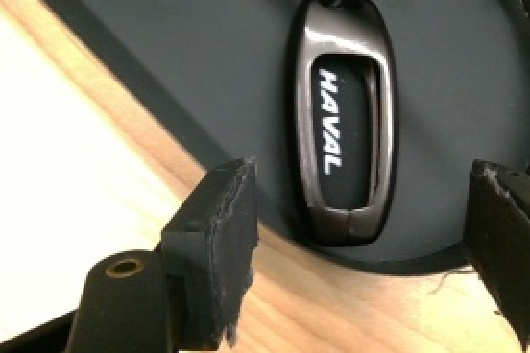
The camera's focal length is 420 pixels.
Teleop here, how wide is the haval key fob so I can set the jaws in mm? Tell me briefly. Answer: It's about 34 millimeters across.
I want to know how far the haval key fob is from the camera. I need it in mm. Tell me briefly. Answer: 145 millimeters or so.
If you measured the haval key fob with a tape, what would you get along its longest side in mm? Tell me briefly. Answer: I'd say 85 millimeters.
